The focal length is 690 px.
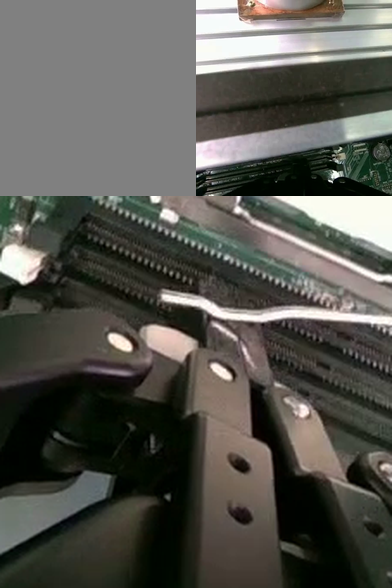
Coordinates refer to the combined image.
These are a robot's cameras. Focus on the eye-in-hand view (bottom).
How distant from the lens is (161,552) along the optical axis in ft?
0.27

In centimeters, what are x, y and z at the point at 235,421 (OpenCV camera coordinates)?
(0.6, 0.5, 11.1)

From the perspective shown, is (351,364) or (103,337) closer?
(103,337)

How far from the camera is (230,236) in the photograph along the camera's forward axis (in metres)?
0.15

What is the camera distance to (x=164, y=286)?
16.7cm

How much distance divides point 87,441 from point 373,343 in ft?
0.28

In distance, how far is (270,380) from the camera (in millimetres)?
138

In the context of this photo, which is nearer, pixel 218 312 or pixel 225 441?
pixel 225 441

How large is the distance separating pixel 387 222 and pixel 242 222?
3.1 centimetres

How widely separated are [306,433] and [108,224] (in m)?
0.07

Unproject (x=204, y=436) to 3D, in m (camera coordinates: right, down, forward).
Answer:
(0.001, 0.006, 0.098)

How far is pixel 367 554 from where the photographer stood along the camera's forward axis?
0.09 meters

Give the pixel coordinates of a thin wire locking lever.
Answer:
(347, 316)

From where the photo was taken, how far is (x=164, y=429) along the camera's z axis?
0.12 meters

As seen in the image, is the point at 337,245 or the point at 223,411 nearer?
the point at 223,411

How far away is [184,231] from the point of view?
0.16m

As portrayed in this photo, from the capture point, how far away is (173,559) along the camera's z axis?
77mm
